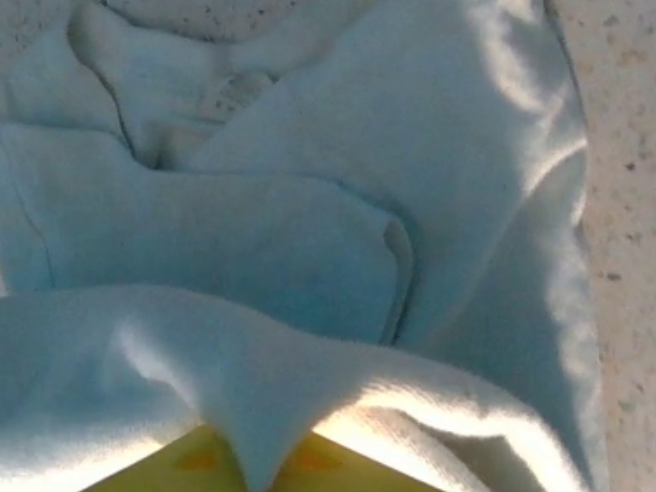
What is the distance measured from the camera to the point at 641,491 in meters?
0.216

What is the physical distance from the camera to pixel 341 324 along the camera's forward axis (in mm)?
233

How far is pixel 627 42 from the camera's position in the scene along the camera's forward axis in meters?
0.190

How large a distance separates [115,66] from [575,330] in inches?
7.71

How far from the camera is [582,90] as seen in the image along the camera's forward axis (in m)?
0.198

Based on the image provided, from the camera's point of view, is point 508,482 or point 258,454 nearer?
point 258,454

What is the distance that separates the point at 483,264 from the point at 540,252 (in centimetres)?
1.6

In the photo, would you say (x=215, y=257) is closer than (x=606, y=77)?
No

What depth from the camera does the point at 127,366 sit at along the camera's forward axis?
13.9 centimetres

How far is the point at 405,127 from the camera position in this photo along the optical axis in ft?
0.694

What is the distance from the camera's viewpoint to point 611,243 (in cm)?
20.4

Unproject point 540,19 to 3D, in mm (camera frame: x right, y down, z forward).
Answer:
(60, -64, 196)

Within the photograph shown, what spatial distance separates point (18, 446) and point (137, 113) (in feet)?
0.514

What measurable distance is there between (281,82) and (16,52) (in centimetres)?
15.0

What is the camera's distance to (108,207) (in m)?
0.272

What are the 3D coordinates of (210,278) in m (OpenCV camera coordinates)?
(-0.045, 0.012, 0.256)

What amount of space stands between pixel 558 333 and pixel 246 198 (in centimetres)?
11.0

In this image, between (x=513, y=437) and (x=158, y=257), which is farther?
(x=158, y=257)

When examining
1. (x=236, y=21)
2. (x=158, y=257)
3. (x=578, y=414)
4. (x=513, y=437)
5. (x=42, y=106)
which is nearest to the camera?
(x=513, y=437)

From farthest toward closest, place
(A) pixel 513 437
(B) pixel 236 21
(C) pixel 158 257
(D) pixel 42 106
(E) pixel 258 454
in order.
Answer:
(D) pixel 42 106 > (C) pixel 158 257 > (B) pixel 236 21 > (A) pixel 513 437 > (E) pixel 258 454

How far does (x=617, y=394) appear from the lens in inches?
8.36

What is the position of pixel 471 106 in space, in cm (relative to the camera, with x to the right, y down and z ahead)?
(4.1, -4.1, 20.1)

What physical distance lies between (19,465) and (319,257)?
0.118 meters
